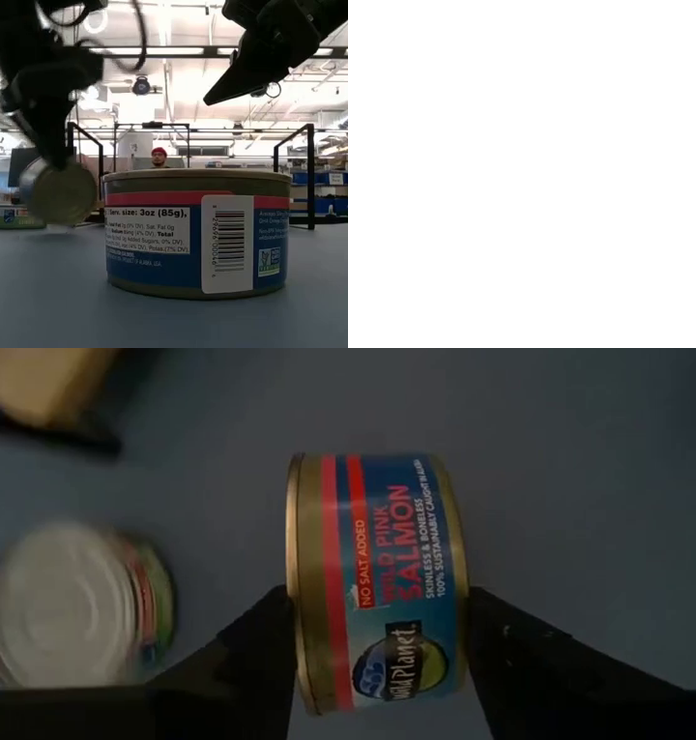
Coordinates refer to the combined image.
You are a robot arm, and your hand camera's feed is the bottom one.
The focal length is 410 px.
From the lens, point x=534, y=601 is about 17.7 centimetres away.
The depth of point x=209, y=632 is 20.3 centimetres.
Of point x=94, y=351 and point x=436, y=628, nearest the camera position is point x=436, y=628.
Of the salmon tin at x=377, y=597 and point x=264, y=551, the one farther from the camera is point x=264, y=551.
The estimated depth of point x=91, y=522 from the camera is 21.7 centimetres.
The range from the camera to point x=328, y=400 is 19.5 centimetres.
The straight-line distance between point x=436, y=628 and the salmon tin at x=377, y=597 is 1.7 centimetres.
